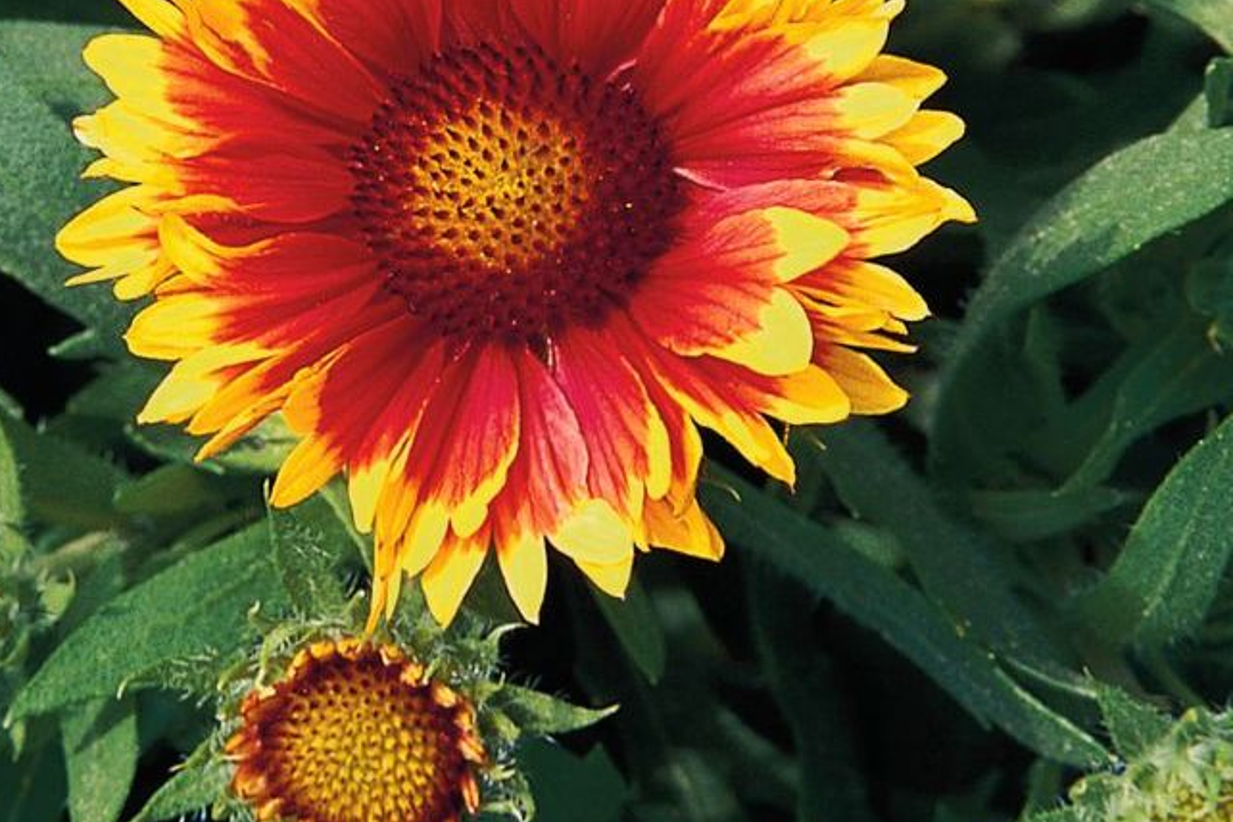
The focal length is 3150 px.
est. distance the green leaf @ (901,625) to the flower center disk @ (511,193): 2.4 inches.
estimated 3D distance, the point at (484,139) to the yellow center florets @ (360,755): 2.1 inches.
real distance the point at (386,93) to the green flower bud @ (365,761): 2.2 inches.
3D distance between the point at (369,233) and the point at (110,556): 2.1 inches.
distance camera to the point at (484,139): 10.4 inches.
